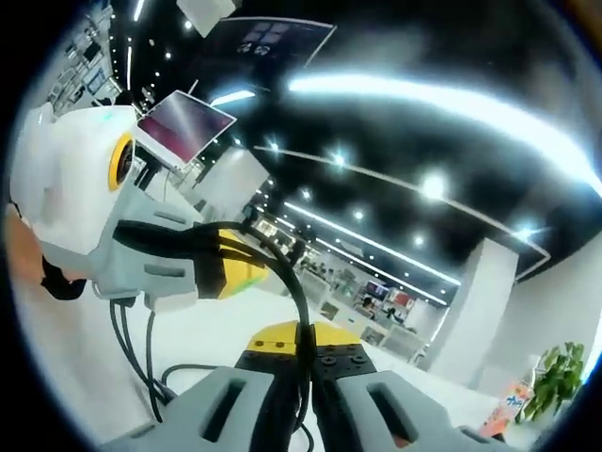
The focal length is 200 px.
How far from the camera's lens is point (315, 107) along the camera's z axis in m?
2.59

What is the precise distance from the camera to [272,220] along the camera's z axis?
4.88 m

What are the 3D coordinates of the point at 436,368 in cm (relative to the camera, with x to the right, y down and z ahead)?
(149.2, 171.5, 158.9)

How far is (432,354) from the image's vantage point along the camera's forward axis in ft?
6.07

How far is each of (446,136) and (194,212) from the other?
113.02 inches

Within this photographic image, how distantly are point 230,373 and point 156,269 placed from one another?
0.07 metres

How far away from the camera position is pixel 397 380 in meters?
0.05

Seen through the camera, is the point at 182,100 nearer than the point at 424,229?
Yes

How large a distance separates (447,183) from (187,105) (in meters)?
2.93

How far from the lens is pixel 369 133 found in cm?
248.2

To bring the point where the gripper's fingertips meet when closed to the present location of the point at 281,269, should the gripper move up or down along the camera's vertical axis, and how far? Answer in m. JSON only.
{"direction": "up", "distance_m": 0.031}

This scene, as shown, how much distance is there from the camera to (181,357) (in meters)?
0.14

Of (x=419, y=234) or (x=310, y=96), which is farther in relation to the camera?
(x=419, y=234)

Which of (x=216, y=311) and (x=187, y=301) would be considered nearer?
(x=187, y=301)

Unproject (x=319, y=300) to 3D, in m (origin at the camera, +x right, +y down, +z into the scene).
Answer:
(0.072, 0.849, 2.166)

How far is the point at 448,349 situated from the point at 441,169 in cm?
231.4

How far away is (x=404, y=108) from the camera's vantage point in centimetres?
183.5

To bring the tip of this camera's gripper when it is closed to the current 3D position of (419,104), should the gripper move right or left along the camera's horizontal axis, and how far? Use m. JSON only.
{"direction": "right", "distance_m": 1.158}

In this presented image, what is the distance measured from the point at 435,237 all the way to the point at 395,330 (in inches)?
97.36

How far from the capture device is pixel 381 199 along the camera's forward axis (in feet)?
11.90

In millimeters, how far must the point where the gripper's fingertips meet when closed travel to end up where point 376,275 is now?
5124

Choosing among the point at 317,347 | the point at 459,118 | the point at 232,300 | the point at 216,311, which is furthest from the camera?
the point at 459,118

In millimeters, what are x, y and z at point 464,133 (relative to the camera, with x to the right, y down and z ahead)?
(1667, -1027, 1549)

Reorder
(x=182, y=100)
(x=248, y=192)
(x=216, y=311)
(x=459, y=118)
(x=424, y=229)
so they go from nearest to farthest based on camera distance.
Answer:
(x=216, y=311), (x=182, y=100), (x=459, y=118), (x=424, y=229), (x=248, y=192)

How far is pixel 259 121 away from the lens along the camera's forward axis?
3.53m

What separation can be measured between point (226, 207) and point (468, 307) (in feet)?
15.52

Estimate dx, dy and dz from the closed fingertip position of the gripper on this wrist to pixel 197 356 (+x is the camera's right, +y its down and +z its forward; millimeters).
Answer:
(-143, 92, 34)
